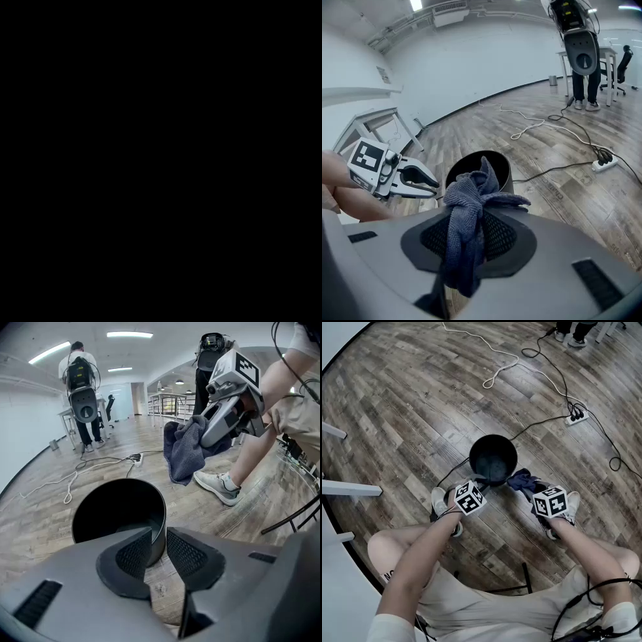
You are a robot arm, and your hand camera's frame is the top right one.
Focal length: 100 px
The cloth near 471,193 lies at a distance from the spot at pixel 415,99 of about 145.8 inches.
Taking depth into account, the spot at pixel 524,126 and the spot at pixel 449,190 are 40.5 inches apart.
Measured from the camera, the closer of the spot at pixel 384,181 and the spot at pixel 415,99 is the spot at pixel 384,181.
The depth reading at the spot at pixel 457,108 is 119.6 inches.
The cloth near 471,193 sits 3.7 inches from the camera.
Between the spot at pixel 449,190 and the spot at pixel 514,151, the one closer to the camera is the spot at pixel 449,190.
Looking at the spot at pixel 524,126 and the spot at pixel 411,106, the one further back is the spot at pixel 411,106.
